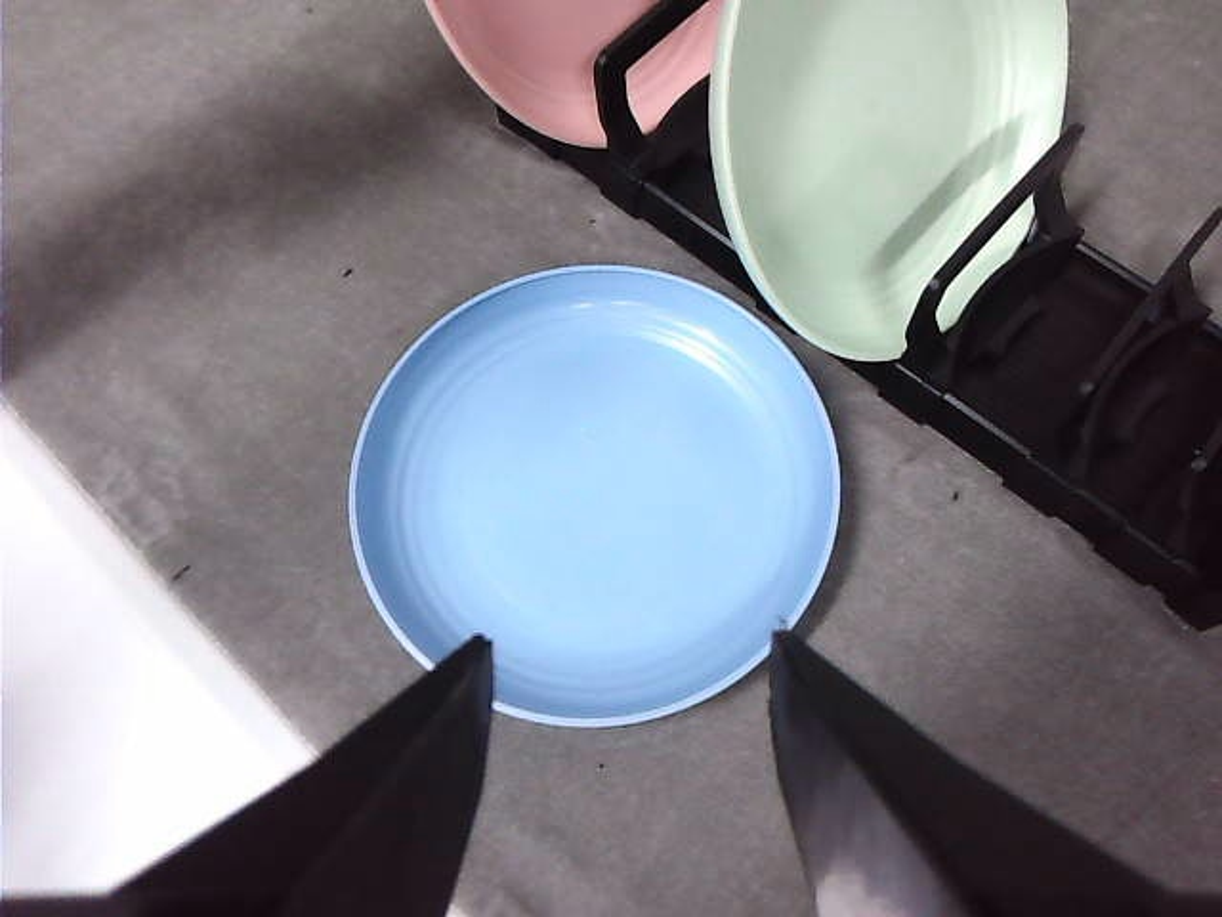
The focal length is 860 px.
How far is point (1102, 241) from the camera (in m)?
0.417
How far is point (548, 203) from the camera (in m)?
0.437
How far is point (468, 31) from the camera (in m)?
0.377
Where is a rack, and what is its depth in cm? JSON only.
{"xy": [1127, 440], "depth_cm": 36.1}
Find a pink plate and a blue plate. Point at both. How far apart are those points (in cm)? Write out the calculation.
Pink plate: at (545, 58), depth ≈ 40.4 cm
Blue plate: at (594, 497), depth ≈ 37.0 cm
Offset across the image ≈ 20.6 cm
Depth offset = 40.4 - 37.0 = 3.4 cm
Distance = √(offset across the image² + depth offset²) = √(20.6² + 3.4²) = 20.9 cm
